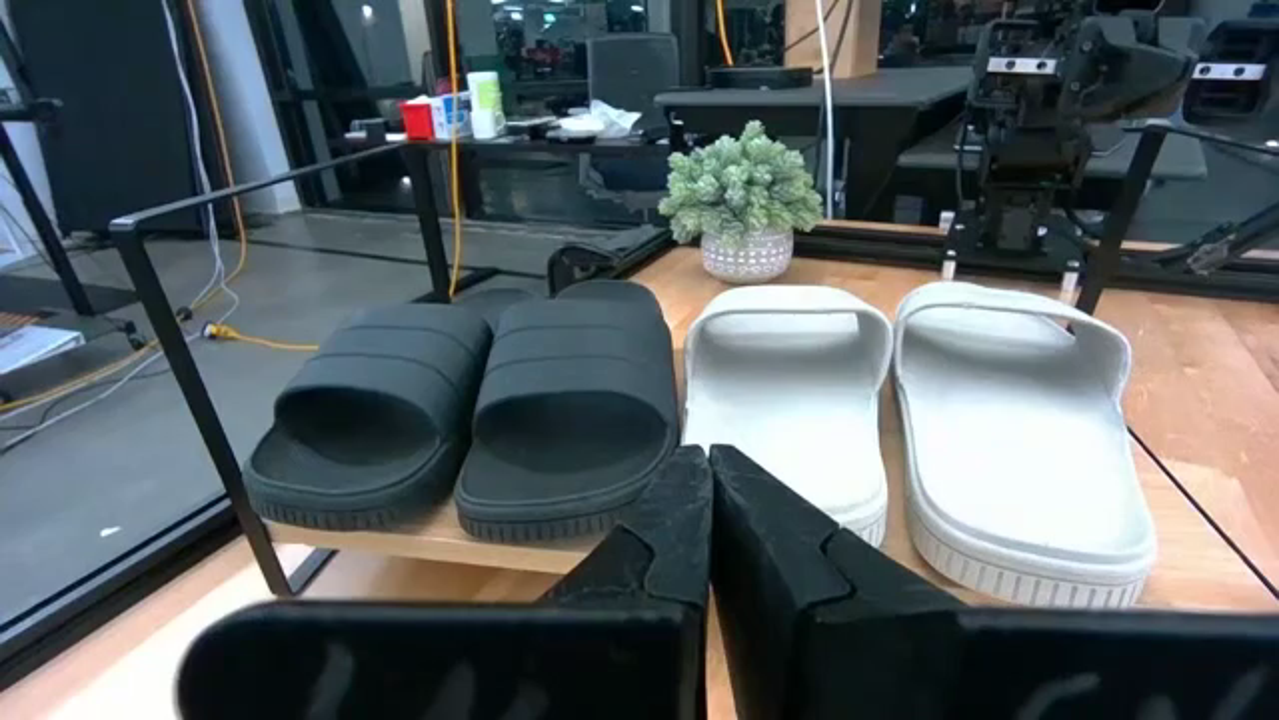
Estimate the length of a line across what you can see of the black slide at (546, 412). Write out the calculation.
Real size: about 8.8 cm
Edge pixels: (473, 418), (676, 402)
Size in the image = sqrt((676 - 473)^2 + (418 - 402)^2) = 204 px
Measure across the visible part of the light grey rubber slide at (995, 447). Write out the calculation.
Real size: about 9.5 cm
Edge pixels: (908, 456), (1127, 435)
Size in the image = sqrt((1127 - 908)^2 + (456 - 435)^2) = 220 px
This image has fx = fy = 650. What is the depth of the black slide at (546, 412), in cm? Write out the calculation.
Distance from the camera = focal length * real size / size in the image = 650 * 8.8 / 204 = 28.0 cm
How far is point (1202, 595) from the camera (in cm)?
23.3
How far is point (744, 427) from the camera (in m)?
0.29
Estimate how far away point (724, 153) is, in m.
0.61
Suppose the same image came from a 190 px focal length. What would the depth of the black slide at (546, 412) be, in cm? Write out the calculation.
Distance from the camera = focal length * real size / size in the image = 190 * 8.8 / 204 = 8.2 cm
